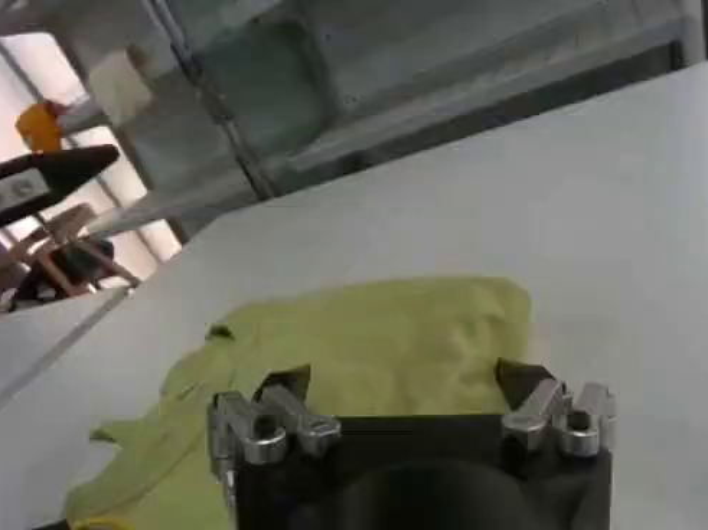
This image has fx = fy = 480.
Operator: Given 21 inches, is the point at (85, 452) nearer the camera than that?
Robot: Yes
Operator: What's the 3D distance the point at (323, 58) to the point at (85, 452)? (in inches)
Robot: 52.6 inches
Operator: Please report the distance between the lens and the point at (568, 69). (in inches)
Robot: 35.4 inches
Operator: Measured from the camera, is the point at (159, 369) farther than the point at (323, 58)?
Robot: No
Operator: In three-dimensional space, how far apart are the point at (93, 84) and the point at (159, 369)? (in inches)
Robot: 49.1 inches
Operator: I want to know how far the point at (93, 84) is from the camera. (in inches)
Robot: 54.8 inches
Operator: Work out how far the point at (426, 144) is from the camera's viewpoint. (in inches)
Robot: 57.2 inches
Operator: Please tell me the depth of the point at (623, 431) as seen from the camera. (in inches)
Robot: 7.3 inches
